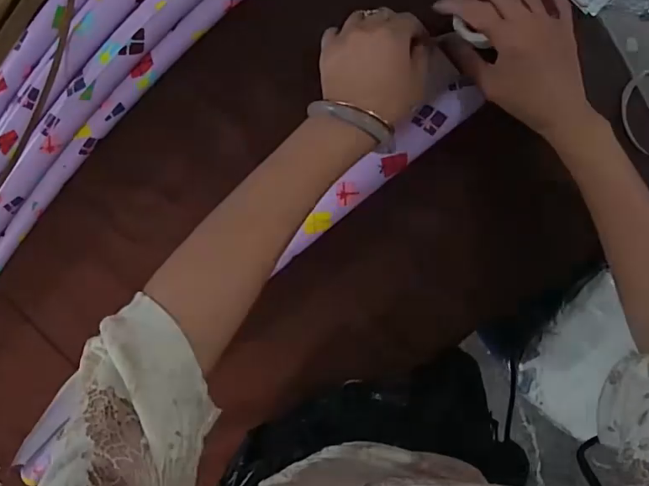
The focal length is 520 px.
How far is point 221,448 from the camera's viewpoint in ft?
1.55

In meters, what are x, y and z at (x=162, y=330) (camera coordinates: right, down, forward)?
(-0.089, 0.047, 0.270)

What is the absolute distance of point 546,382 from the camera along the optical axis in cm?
73.0

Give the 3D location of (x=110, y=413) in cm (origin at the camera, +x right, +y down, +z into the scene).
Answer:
(-11.1, 8.6, 24.0)

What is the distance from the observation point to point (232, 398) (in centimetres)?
48.6

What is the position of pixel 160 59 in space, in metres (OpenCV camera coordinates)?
(-0.130, -0.156, 0.394)

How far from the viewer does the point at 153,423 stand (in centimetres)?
24.4

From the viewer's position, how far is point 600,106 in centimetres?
41.7

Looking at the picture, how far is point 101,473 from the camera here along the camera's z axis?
0.21 m

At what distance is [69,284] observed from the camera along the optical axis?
1.645 ft

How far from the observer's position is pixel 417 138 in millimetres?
404

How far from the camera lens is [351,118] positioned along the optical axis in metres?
0.34
